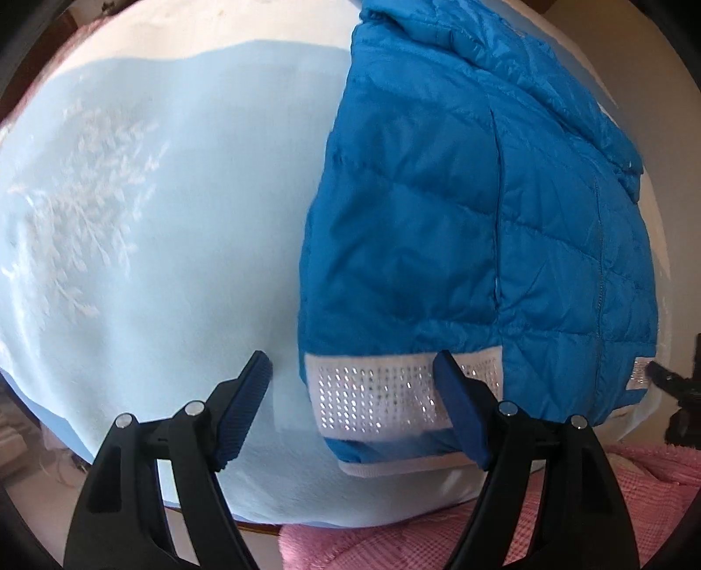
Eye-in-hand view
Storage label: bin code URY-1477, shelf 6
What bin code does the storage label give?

URY-1477

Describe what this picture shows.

A bright blue quilted garment with sparkly white bands lies on a pale blue and white cloth, with black gripper fingers in front of it and pink fabric at the lower right.

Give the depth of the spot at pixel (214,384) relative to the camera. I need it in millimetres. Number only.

107

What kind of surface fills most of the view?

a cloth-covered surface with a white leafy pattern

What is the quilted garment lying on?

a pale blue and white cloth

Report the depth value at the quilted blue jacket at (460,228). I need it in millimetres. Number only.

124

